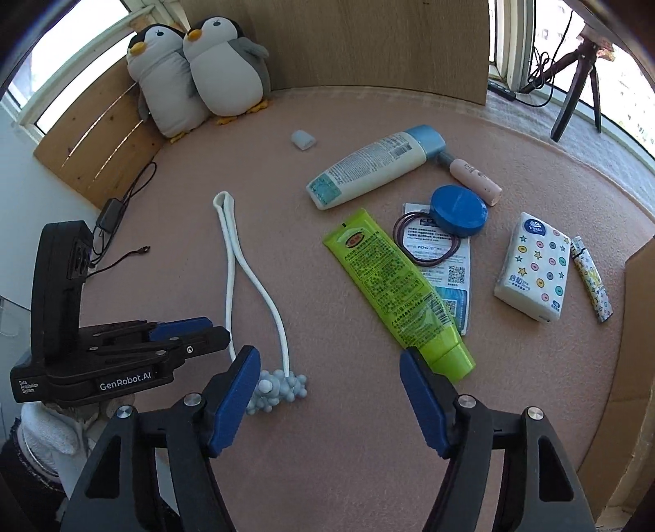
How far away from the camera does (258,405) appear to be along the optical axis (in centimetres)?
15.5

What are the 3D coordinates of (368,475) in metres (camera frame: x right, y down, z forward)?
(0.029, 0.139, 0.145)

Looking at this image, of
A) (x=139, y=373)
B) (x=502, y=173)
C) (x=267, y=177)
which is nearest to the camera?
(x=139, y=373)

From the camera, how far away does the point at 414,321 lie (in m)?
0.163

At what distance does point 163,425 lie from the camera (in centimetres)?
6.0

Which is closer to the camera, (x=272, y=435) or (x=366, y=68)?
(x=272, y=435)

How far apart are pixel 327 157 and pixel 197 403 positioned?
26.9cm

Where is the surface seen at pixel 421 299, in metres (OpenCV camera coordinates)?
(0.064, 0.010, 0.167)

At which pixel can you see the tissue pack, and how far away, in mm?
[534,266], 138 mm

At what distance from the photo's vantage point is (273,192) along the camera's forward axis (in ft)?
0.857

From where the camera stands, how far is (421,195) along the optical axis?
21.3 centimetres

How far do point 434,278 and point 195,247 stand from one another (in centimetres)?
25.4

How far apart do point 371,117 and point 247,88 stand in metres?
0.222

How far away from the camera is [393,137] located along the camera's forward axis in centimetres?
21.1

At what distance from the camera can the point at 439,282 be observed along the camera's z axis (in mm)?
176

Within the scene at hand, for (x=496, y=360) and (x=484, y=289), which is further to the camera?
(x=484, y=289)

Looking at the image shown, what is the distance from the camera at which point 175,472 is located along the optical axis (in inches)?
1.61

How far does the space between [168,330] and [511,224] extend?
0.316 meters
